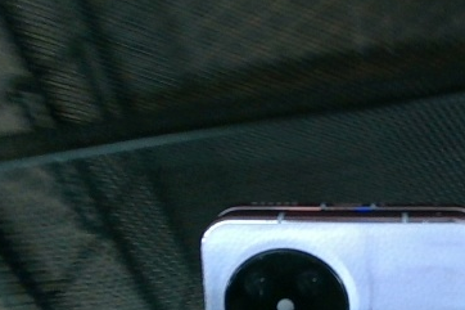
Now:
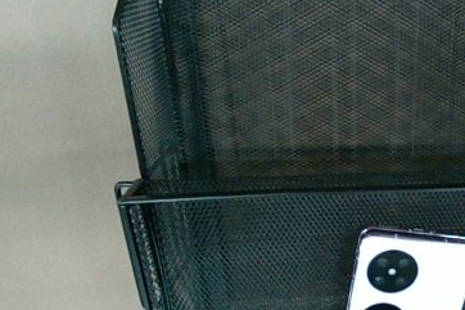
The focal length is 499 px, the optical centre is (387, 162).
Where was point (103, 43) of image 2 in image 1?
out of view
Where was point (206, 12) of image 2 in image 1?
out of view
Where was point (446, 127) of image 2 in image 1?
[442, 14]
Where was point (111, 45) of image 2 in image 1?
out of view
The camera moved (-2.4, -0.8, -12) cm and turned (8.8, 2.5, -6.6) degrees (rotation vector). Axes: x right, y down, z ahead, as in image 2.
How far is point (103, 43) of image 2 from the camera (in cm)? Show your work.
Match in image 1: out of view, so can't triangulate
Depth: about 37.6 cm
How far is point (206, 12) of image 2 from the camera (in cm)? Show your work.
Match in image 1: out of view, so can't triangulate
Depth: about 37.2 cm
